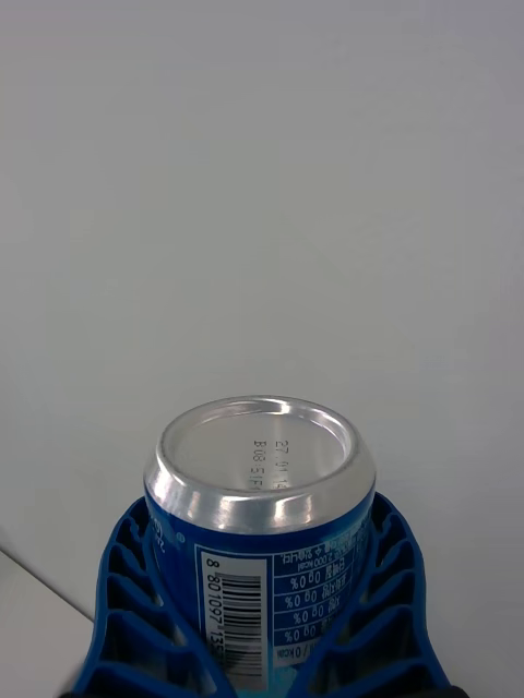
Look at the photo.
### What's the 3D distance point <117, 21> to point <58, 354>?
1: 9.5 inches
2: 6.7 inches
1

### Measure the straight-line distance from point <36, 244> to point <188, 105>.
1: 13.6 inches
2: 3.4 inches
3: 6.8 inches
4: 27.1 inches
3

### What is the range offset of point <34, 602> behind point <36, 244>?
1: 8.7 inches
2: 5.6 inches
3: 13.4 inches
4: 20.6 inches
1

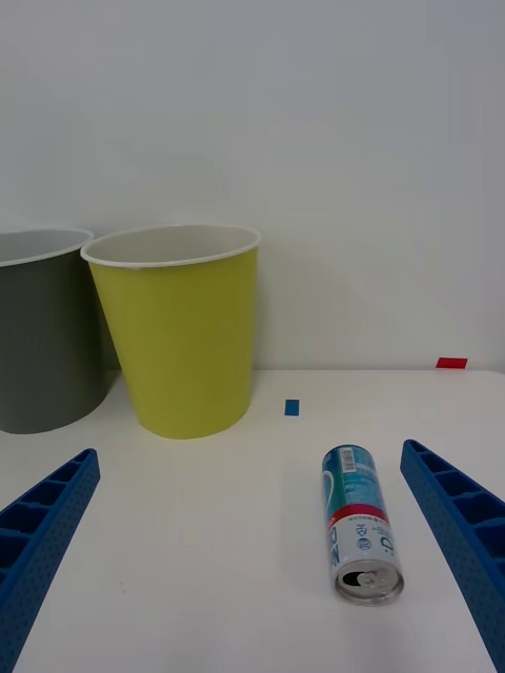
### What's the 3D distance point <478, 584> to point <254, 577>?
1: 11.5 inches
2: 7.1 inches
1

### Measure the straight-line distance from point <134, 511> to point <356, 100>.
1: 11.3 inches
2: 20.7 inches
2

### What is the range offset of point <216, 396> behind point <254, 577>?
1: 0.8 inches
2: 5.9 inches
3: 3.0 inches
4: 1.6 inches
2

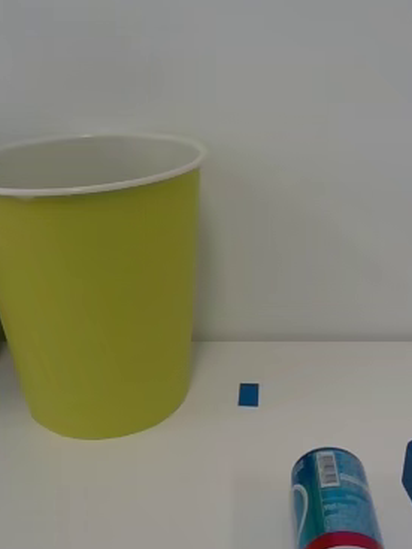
### What's the 3D distance point <393, 239> to point <299, 69>?
1: 7.7 inches
2: 12.3 inches
1

### Measure the straight-line distance from point <324, 490> to point <187, 405>.
1: 12.2 inches
2: 7.7 inches
2

### What is the range offset of point <187, 405> behind point <324, 490>?
1: 63.1 inches
2: 14.2 inches
3: 29.9 inches
4: 6.7 inches
4

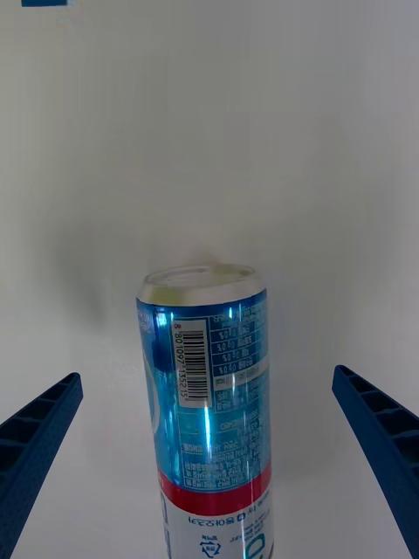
### What's the 3D distance point <389, 377> to point <285, 252>?
1: 5.5 inches
2: 3.4 inches
2

### Measure the straight-line distance from point <173, 328> to point <16, 273>.
1: 3.7 inches
2: 6.8 inches
1

